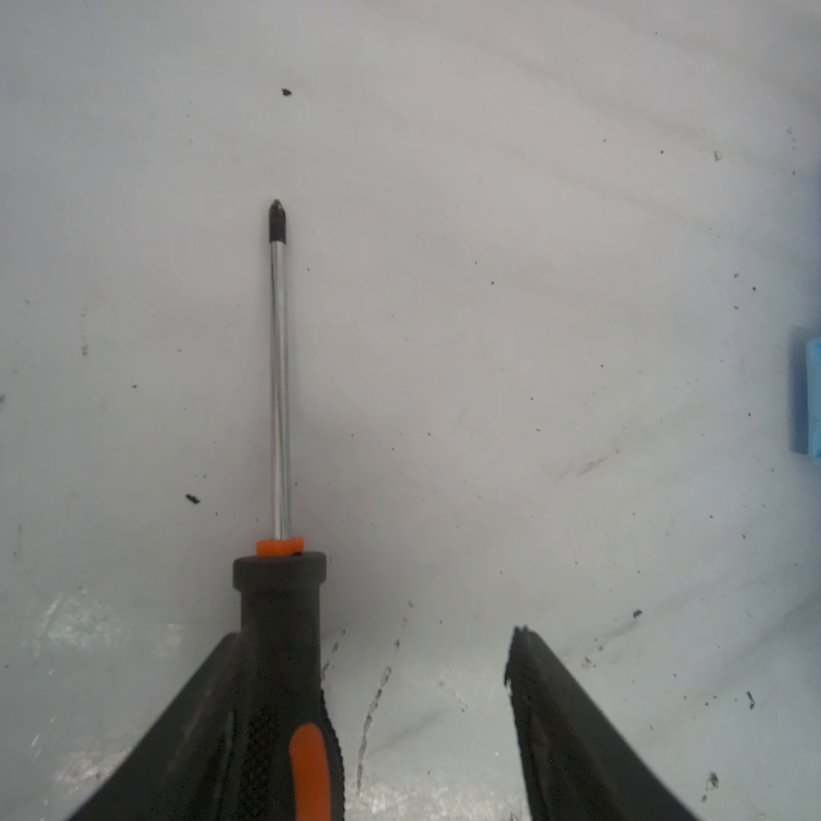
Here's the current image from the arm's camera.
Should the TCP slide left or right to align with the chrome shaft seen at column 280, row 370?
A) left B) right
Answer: A)
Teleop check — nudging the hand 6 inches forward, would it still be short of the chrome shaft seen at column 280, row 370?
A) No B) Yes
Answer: A)
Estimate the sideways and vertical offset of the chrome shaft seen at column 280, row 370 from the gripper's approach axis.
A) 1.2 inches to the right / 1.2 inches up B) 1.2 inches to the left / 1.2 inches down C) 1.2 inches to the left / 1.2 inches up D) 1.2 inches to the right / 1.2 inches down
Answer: C)
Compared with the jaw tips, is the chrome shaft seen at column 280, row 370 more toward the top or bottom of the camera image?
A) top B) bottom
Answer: A)
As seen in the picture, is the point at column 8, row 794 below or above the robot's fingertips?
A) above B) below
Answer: B)
